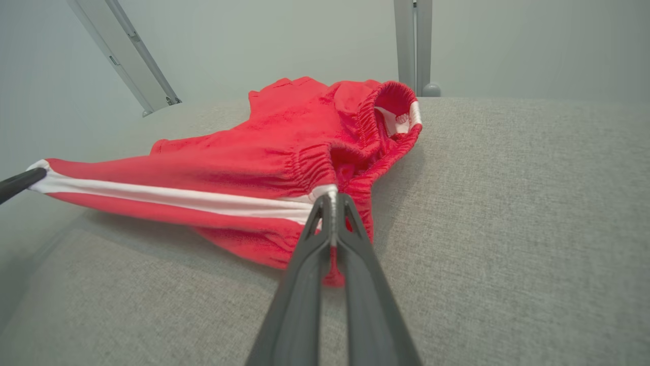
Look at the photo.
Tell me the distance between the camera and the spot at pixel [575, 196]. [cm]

I'd estimate 15.1cm.

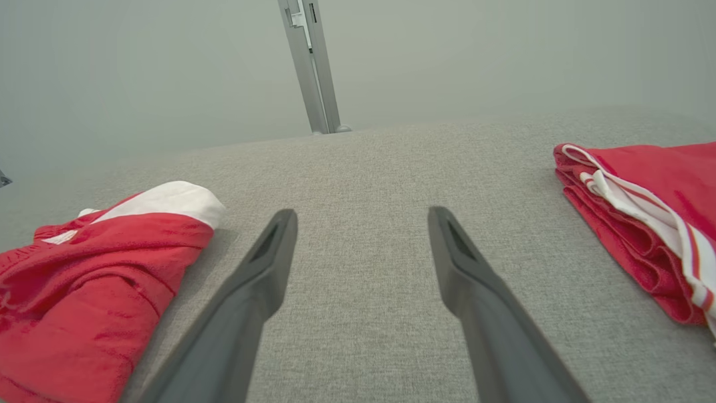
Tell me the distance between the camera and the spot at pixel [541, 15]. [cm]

I'd estimate 61.2cm.

